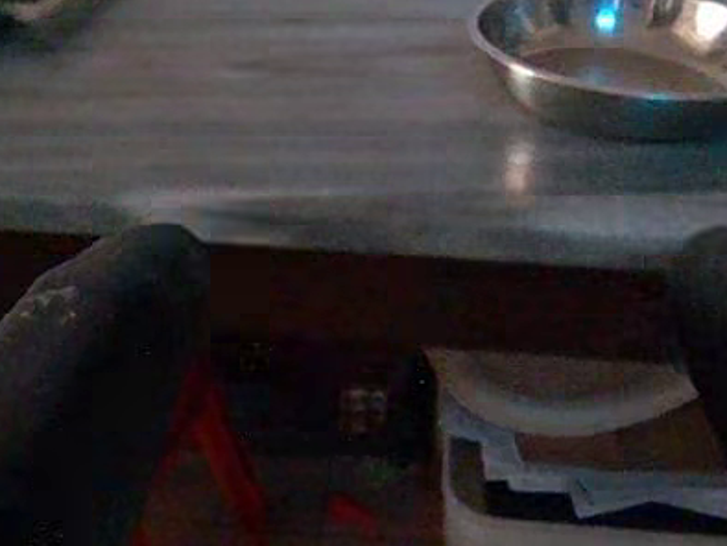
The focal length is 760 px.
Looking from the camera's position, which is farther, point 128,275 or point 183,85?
point 183,85

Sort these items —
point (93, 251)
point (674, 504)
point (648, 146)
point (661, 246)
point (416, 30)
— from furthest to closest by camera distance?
point (674, 504) > point (416, 30) > point (648, 146) > point (661, 246) > point (93, 251)

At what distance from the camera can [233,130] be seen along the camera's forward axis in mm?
289

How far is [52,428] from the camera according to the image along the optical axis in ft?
0.210

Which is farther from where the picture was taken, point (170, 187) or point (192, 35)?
point (192, 35)

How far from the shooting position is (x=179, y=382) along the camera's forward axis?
0.097 meters

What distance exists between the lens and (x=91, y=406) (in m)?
0.069

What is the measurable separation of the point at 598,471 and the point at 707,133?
18.83 inches

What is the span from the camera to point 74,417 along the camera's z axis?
2.62 inches

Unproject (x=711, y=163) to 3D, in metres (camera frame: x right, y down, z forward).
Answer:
(0.127, -0.040, 0.266)

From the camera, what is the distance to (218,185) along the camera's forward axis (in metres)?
0.255

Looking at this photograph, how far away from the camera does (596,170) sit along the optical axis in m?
0.263

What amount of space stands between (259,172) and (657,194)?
13.7 centimetres

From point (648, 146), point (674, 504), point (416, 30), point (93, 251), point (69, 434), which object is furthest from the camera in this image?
point (674, 504)

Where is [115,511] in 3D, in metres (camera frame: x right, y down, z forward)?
(-0.024, 0.023, 0.075)

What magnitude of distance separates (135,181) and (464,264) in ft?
0.380

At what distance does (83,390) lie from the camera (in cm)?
6.8

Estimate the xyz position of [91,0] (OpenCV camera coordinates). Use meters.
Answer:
(-0.152, -0.152, 0.413)

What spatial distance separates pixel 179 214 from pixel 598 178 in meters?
0.144

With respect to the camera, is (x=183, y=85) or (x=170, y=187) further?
(x=183, y=85)

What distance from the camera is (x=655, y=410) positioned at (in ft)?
2.325

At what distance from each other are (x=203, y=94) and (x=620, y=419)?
1.762 ft

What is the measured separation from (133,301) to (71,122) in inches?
9.44
